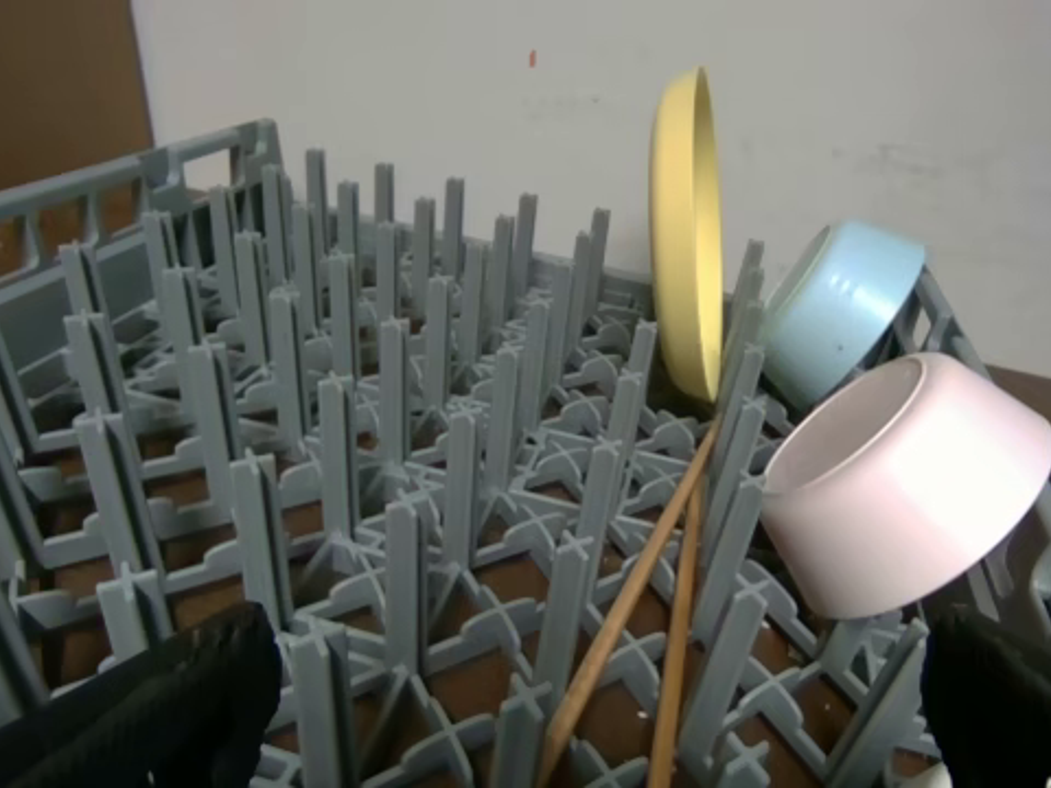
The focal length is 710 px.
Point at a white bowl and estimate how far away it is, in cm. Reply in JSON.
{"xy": [909, 467], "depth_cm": 24.2}
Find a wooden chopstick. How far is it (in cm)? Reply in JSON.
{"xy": [594, 664], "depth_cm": 24.6}
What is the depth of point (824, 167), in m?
0.55
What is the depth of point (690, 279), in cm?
33.2
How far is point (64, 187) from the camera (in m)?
0.37
